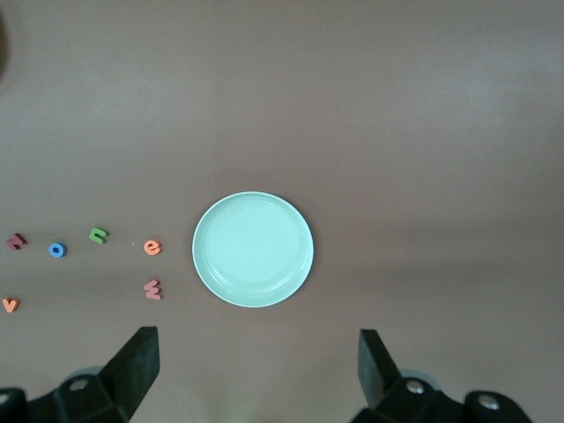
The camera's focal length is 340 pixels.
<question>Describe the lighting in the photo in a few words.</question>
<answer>Dim, soft and slightly uneven.</answer>
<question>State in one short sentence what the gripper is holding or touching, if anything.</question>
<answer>The gripper isn't holding anything; its jaws are open and empty.</answer>
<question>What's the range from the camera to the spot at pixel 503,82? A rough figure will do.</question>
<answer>53 centimetres.</answer>
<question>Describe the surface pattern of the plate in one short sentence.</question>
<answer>The plate is a plain, solid colour with a thin raised rim and no printed pattern.</answer>
